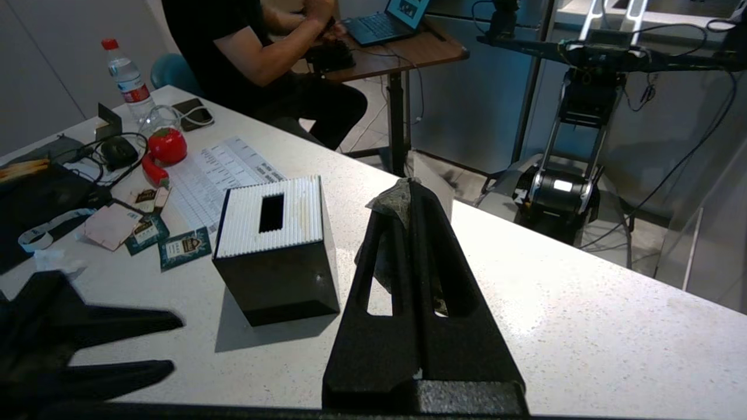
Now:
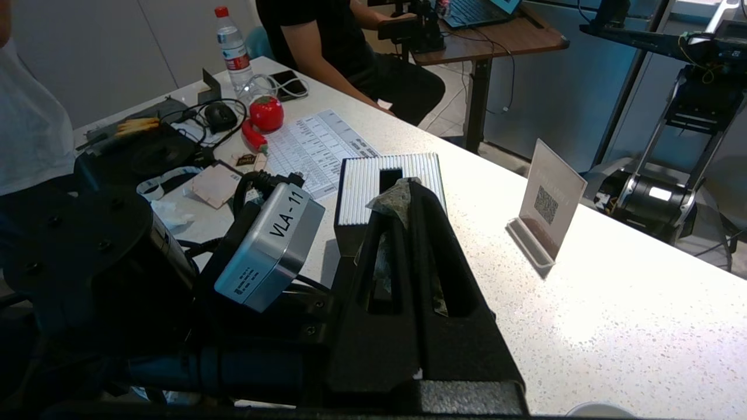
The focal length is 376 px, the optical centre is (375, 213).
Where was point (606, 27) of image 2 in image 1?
[498, 37]
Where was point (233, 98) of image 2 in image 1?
[134, 131]
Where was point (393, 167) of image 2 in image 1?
[275, 193]
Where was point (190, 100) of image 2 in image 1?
[87, 136]
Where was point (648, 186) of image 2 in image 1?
[552, 180]
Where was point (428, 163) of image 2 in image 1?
[309, 185]
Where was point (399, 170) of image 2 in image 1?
[281, 196]
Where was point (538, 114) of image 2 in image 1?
[457, 119]
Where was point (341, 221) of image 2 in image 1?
[219, 254]
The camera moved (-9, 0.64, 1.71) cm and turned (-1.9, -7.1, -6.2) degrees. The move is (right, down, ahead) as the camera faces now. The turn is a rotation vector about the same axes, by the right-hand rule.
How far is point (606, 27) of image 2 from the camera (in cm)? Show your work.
Same point in image 1: (498, 37)
Lens distortion: small
Without the rotation = (498, 37) rotated by (1.9, 7.1, 6.2) degrees = (575, 30)
Shift in x = 575 - 606 = -31 px
Pixels from centre = 575 - 375 = 200 px
Depth = (focal length × move right - pixels from centre × move ahead) / shift = (376 × (-9) - 200 × 1.71) / (-31) = (-3384 - 342) / (-31) = -3726 / (-31) = 120.2 cm
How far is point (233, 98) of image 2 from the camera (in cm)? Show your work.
Same point in image 1: (134, 131)
Lens distortion: small
Without the rotation = (134, 131) rotated by (1.9, 7.1, 6.2) degrees = (203, 102)
Shift in x = 203 - 233 = -30 px
Pixels from centre = 203 - 375 = -172 px
Depth = (focal length × move right - pixels from centre × move ahead) / shift = (376 × (-9) - (-172) × 1.71) / (-30) = (-3384 - (-294.12)) / (-30) = -3089.88 / (-30) = 103.0 cm
